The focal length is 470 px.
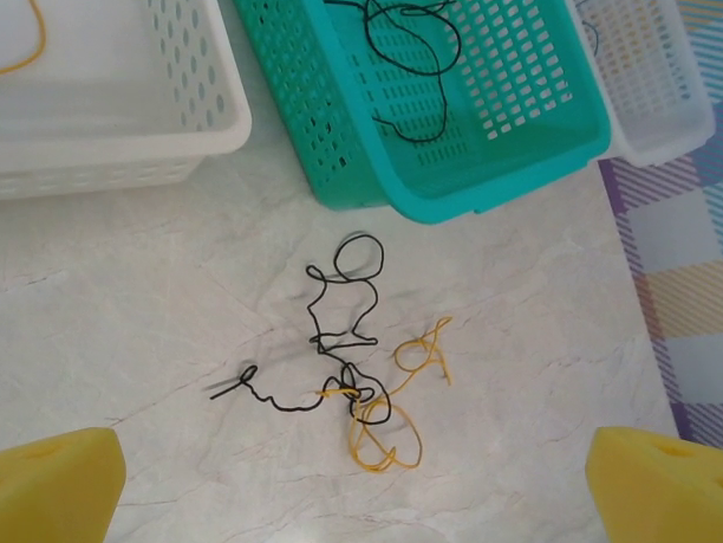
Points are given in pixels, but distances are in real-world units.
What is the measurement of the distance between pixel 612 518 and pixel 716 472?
0.023m

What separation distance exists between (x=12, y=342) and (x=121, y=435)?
0.067m

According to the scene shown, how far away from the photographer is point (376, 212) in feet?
1.164

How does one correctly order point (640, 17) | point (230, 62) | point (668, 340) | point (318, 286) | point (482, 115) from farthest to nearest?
point (668, 340) > point (640, 17) > point (482, 115) > point (318, 286) > point (230, 62)

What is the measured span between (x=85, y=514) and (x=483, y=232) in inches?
15.23

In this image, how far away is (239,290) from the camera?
28.0 centimetres

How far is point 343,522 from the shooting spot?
0.941 feet

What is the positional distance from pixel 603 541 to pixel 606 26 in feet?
1.880

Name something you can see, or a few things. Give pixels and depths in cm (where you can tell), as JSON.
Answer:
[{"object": "teal plastic basket", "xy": [512, 110], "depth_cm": 41.2}, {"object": "orange cable", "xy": [41, 36]}, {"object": "pale marbled table", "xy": [121, 311], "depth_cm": 24.0}]

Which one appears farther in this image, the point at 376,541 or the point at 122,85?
the point at 376,541

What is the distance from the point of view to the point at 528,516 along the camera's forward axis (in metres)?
0.381

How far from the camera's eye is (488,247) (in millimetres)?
423

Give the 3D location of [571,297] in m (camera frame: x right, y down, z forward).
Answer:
(0.217, 0.027, 0.484)

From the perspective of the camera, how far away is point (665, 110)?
55.6cm

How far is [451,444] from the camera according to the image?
13.79 inches

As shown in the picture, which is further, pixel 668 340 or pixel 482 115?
pixel 668 340

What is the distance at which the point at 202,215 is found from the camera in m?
0.276

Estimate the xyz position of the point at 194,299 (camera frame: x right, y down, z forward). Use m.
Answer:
(-0.096, 0.016, 0.263)
